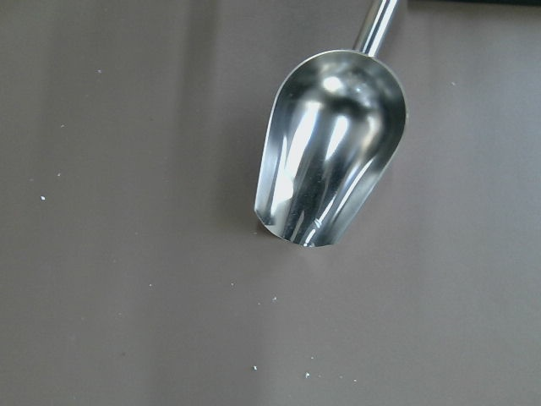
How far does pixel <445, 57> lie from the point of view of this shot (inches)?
12.7 inches

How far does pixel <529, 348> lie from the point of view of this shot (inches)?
11.6 inches

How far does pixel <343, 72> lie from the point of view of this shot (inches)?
11.2 inches

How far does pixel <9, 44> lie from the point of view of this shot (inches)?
13.7 inches

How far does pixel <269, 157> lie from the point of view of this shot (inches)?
11.4 inches

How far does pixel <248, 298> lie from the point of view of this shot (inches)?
12.2 inches

